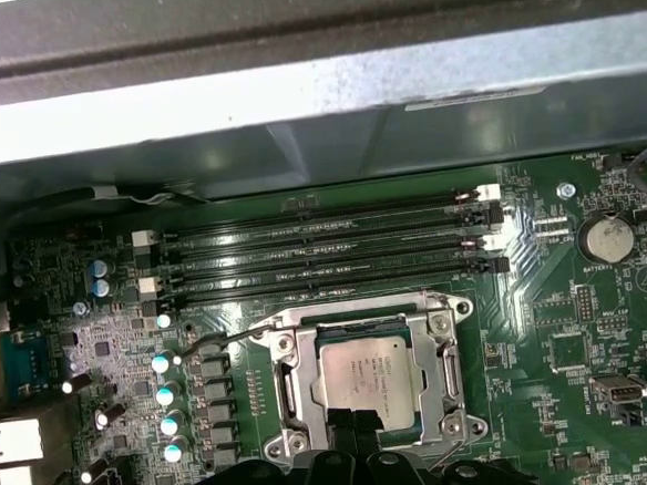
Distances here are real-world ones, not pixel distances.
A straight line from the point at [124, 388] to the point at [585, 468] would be 22 centimeters long.
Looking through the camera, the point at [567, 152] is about 20 centimeters away.
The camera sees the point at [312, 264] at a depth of 20 centimeters.
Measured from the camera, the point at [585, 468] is 20 centimeters away.
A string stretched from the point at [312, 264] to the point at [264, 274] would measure 2 centimeters.
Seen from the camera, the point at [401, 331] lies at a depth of 19 centimeters.
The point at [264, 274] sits 20 centimeters from the camera.
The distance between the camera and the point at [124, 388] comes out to 20 centimeters.
